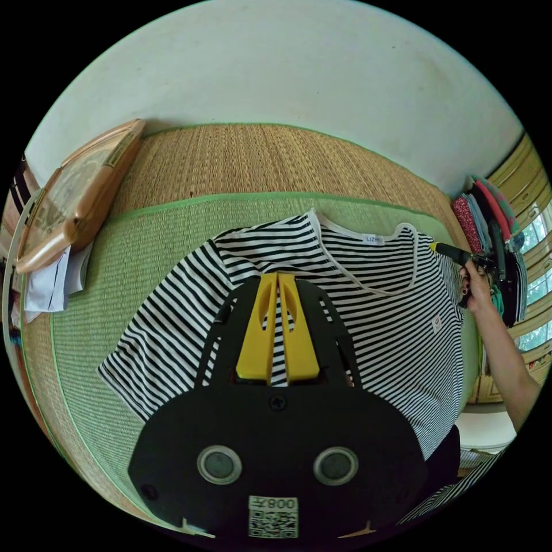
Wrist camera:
Operator: is the striped shirt seen at (368,299) closer than 35 centimeters to the camera
Robot: Yes.
Operator: Need depth of the surface at (241,257) from the camera. Give it in centimeters.
Robot: 21.7
Operator: closer to camera: the surface at (329,399) or the surface at (191,168)?
Robot: surface at (329,399)
Operator: Does the surface at (348,244) or the surface at (191,213) sit farther from the camera?
Robot: surface at (348,244)
Operator: depth from camera for the surface at (265,237)
Give it in centimeters.
Robot: 23.8
Operator: Does the gap between the lens and the surface at (225,255) exceed 8.5 centimeters?
Robot: Yes.
Operator: how far is the striped shirt seen at (368,299) from the surface at (191,168) in real life
Give it in centimeters.
Robot: 41.7
